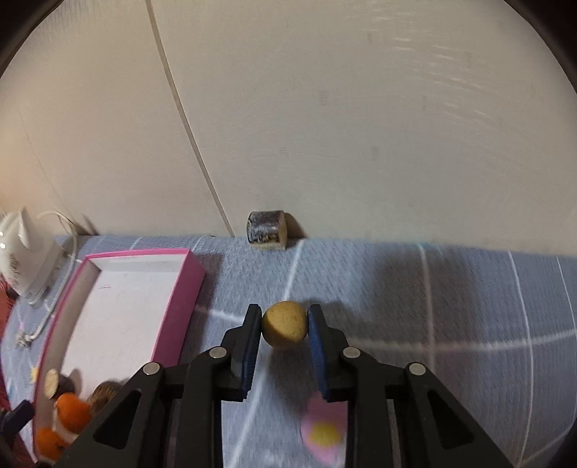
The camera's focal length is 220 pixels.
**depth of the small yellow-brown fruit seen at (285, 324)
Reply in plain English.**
Estimated at 10.6 cm.

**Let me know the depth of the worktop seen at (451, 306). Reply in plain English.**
Around 12.3 cm.

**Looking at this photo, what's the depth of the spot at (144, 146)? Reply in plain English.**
16.8 cm, roughly.

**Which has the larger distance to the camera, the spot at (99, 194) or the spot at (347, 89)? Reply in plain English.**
I'd go with the spot at (99, 194).

